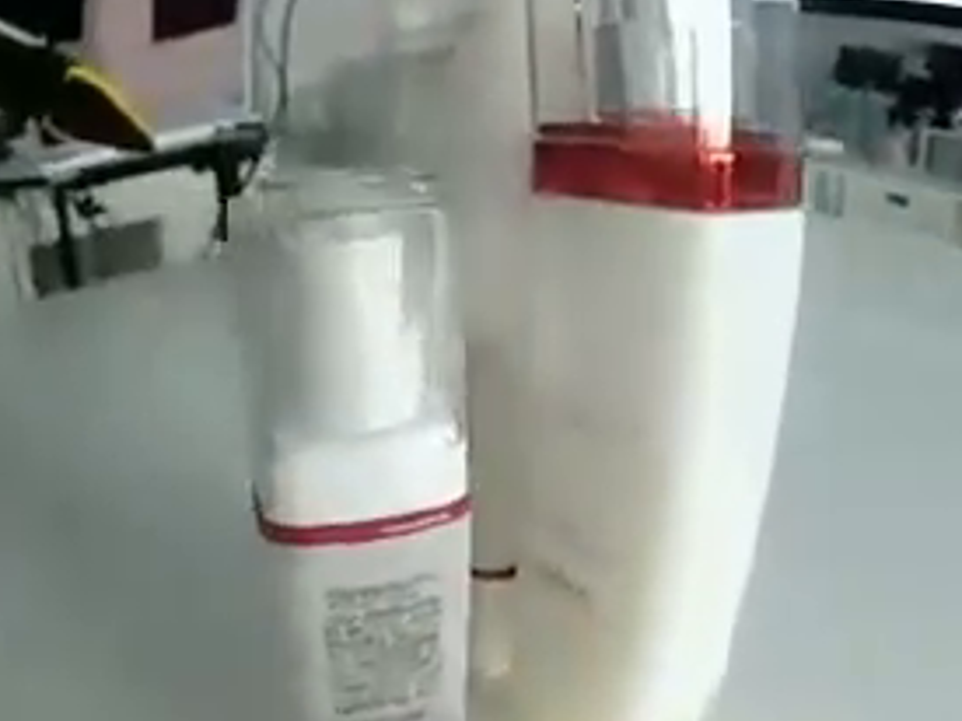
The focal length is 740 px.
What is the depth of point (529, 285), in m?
0.119
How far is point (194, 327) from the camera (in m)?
0.489
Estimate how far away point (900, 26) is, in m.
3.318
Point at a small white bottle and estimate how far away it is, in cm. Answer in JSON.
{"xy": [344, 260], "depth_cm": 8.1}
